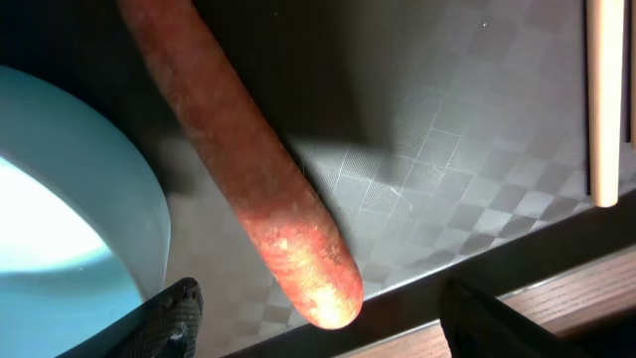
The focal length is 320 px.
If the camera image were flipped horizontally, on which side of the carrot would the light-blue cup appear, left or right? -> right
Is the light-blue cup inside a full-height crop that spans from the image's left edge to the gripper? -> yes
